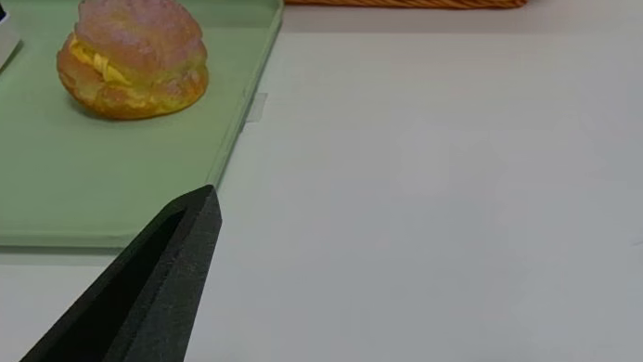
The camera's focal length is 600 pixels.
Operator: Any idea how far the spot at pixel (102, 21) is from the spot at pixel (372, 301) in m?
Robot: 0.211 meters
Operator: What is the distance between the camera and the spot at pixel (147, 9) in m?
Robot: 0.342 meters
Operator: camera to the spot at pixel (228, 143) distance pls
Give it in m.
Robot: 0.322 meters
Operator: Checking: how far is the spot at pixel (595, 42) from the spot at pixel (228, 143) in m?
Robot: 0.260 meters
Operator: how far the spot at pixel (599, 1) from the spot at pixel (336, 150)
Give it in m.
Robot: 0.275 meters
